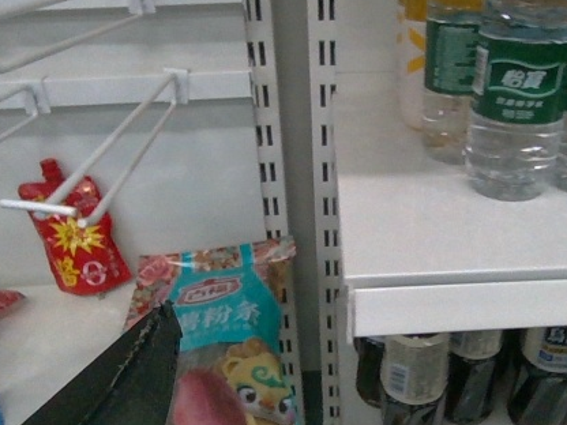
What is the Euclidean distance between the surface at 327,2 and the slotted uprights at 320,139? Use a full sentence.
Going straight from the surface at 327,2 to the slotted uprights at 320,139 covers 6 inches.

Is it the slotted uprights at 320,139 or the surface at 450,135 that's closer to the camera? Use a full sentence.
In this photo, of the slotted uprights at 320,139 and the surface at 450,135, the one closer to the camera is the surface at 450,135.

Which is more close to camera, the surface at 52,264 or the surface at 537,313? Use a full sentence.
Between the surface at 537,313 and the surface at 52,264, the nearer to the camera turns out to be the surface at 537,313.

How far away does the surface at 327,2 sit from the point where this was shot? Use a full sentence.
The range from the camera to the surface at 327,2 is 22 inches.

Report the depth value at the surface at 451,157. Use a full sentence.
The distance from the camera to the surface at 451,157 comes out to 17 inches.

